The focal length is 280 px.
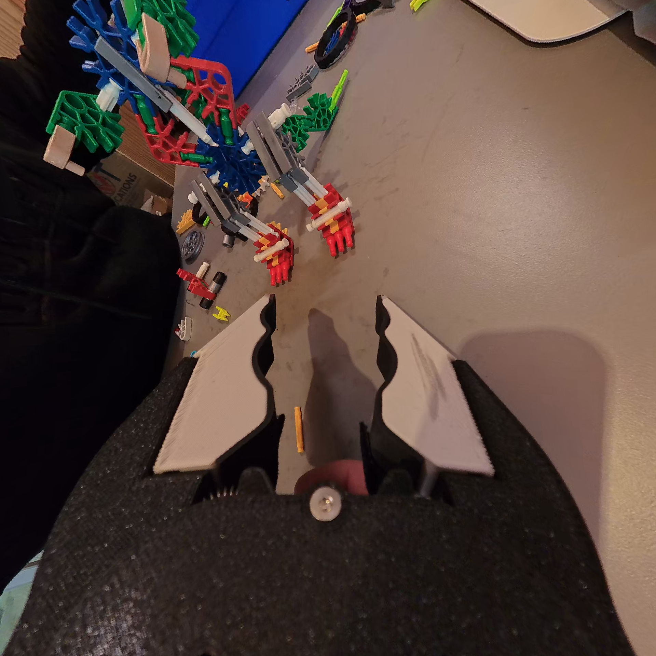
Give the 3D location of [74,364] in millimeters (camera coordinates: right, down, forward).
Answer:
(-208, 30, 225)

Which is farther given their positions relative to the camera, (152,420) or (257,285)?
(257,285)

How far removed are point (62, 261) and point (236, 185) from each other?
195 millimetres

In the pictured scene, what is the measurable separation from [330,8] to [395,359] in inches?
14.77

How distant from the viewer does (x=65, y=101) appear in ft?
0.393

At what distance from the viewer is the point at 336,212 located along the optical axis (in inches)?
6.74

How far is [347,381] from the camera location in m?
0.156

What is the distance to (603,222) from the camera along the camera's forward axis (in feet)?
0.348

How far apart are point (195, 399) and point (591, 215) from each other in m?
0.158

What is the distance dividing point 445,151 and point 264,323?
141 mm

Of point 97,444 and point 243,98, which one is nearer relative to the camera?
point 97,444

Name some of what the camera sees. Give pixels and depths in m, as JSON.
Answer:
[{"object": "black roller", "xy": [219, 278], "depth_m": 0.257}, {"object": "grey table", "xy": [497, 213], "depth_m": 0.131}, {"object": "short orange rod", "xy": [299, 429], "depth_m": 0.163}, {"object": "black tyre", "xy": [333, 39], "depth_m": 0.245}]

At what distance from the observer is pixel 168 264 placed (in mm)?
322

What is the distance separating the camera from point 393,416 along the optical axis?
7.3 cm

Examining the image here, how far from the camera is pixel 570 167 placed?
4.62 inches

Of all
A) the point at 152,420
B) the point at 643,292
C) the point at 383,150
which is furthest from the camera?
the point at 383,150

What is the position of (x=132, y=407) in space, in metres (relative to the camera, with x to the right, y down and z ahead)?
(-0.189, 0.077, 0.267)

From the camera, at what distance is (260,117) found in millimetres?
138
